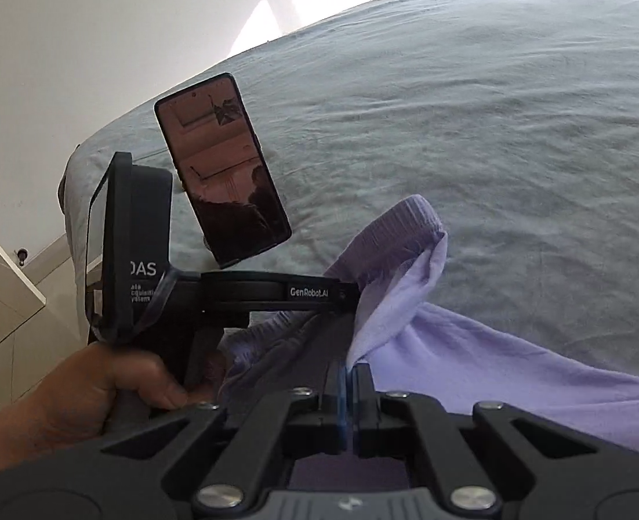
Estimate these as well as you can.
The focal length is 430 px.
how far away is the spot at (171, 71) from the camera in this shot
The depth is 1.42 m.
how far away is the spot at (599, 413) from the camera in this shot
The depth is 0.16 m.
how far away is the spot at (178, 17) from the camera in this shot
The depth is 1.32 m.
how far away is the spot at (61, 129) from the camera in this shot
The depth is 1.31 m.
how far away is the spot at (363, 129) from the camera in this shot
The depth is 0.50 m.
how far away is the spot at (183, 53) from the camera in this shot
The depth is 1.40 m.
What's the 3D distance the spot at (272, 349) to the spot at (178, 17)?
They're about 1.48 m apart.
